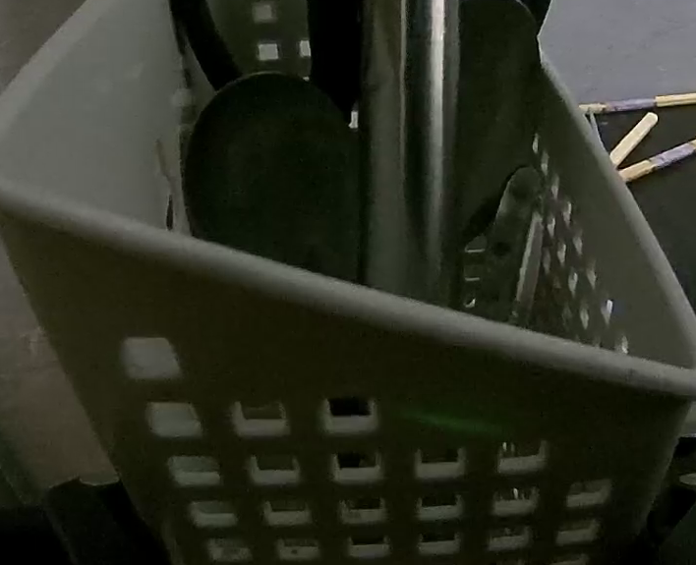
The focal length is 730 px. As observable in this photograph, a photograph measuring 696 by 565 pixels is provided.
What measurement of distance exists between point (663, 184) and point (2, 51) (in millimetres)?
374

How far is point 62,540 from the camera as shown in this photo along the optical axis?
3.39 inches

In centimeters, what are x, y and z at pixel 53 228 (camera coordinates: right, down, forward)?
(-2.9, -0.5, 6.9)

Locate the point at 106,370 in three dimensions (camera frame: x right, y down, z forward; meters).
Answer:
(-0.028, 0.010, 0.081)

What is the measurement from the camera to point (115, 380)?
0.082m

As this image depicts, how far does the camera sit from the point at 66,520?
91 millimetres

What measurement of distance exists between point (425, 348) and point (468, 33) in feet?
0.261

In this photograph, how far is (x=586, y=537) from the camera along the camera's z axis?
0.094 metres

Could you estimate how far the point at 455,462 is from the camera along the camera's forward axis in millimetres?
87

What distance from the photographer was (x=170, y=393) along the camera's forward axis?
0.271 ft

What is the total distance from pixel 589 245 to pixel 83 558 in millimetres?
99

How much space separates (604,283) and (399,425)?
0.055 metres

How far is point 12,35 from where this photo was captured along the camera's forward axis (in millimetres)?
369

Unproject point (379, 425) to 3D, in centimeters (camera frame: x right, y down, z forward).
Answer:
(0.4, 1.7, 8.4)

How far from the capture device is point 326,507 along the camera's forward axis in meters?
0.095

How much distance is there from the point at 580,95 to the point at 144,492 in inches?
15.85

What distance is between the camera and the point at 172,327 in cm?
7.6
